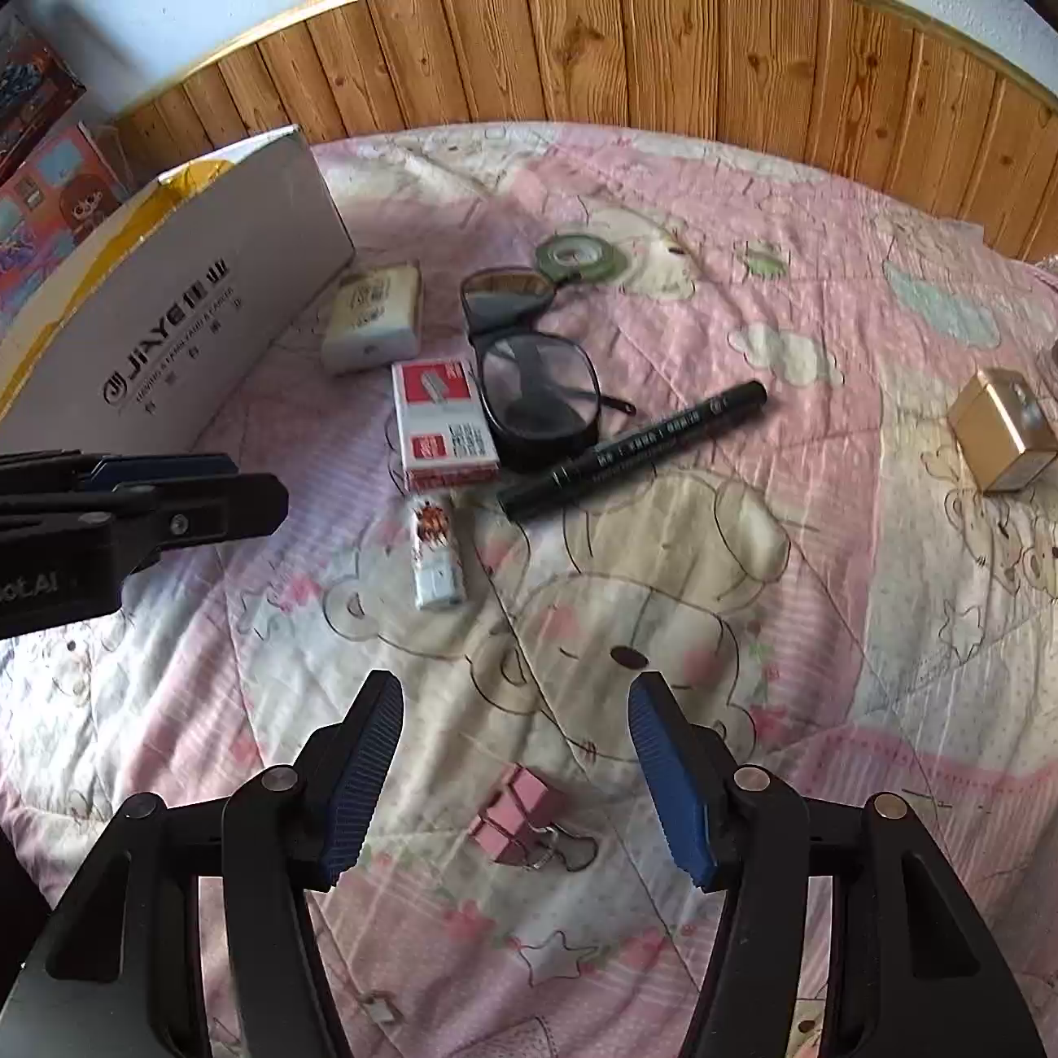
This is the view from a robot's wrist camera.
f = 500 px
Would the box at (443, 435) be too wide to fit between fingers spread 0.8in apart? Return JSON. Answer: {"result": true}
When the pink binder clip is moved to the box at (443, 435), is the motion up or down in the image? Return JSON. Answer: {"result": "up"}
